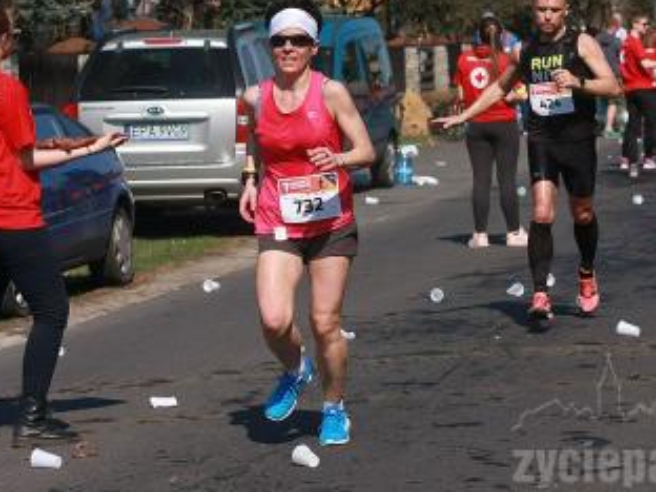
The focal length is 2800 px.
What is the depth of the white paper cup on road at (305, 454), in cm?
1095.9
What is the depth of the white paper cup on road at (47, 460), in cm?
1140.6
